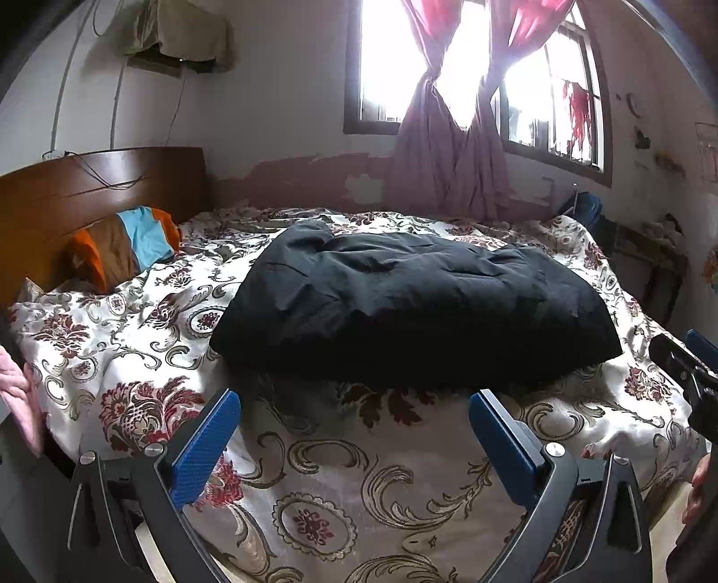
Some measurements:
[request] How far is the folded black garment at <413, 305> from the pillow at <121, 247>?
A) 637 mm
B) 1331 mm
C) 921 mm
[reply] C)
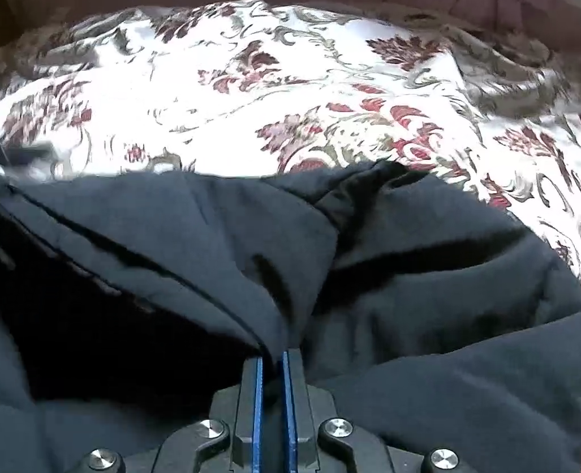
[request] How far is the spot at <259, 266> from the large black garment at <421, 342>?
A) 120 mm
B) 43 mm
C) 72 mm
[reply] C)
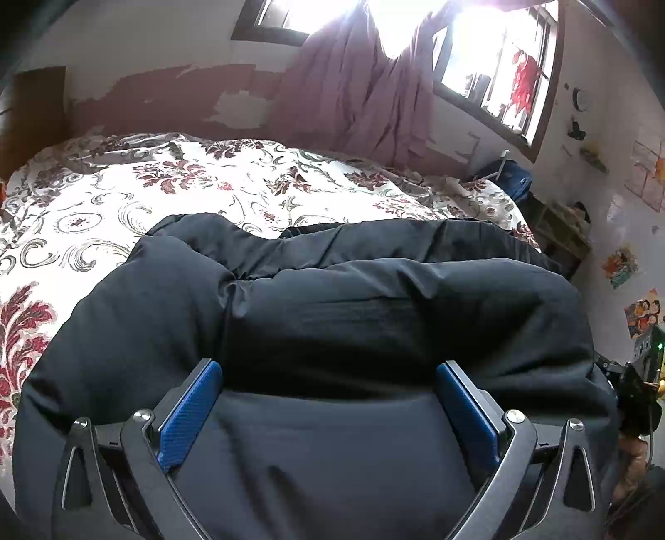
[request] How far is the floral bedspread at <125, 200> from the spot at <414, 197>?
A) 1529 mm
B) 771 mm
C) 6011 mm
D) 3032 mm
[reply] B)
